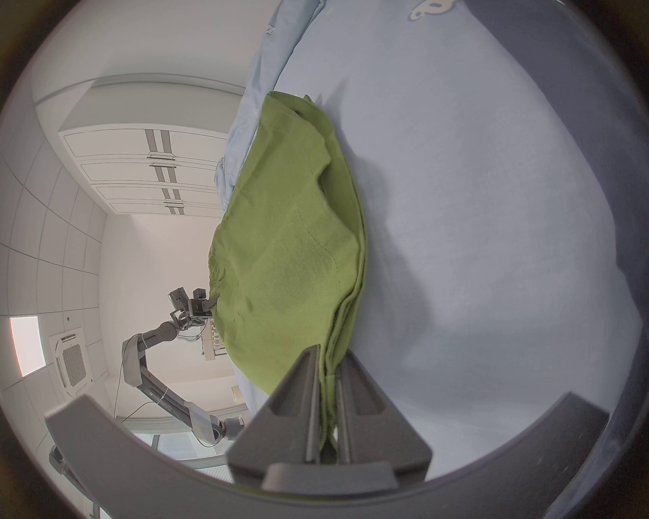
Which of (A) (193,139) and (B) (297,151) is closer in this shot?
(B) (297,151)

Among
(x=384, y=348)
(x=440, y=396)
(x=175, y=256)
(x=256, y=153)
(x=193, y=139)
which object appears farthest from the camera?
(x=175, y=256)

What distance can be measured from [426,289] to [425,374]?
3.8cm

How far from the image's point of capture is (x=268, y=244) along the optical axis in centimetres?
15.5

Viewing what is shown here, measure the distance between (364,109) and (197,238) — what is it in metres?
2.965

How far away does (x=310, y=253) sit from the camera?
0.368 feet

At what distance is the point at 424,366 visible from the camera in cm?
6.2

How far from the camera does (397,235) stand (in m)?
0.078

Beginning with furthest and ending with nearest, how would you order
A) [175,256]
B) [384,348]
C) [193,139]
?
[175,256], [193,139], [384,348]

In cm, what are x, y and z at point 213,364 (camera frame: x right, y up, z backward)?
(-207.5, -196.2, -264.9)

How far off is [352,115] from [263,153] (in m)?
0.090

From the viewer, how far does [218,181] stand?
0.975 meters

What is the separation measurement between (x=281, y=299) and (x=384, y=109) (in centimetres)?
15.2

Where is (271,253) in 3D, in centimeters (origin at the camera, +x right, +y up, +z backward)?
(-4.4, 0.5, -14.4)

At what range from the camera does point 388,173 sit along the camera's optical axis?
0.081 m

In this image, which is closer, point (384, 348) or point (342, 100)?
point (384, 348)

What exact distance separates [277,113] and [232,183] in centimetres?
70.2

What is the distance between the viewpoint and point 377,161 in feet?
0.283

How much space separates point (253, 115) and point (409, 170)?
0.547 meters

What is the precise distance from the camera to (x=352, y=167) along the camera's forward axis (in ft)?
0.332

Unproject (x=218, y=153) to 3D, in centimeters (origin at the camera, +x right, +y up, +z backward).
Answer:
(-81.6, 82.1, -109.8)

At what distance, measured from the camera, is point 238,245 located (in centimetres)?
23.4

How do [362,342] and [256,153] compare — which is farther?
[256,153]
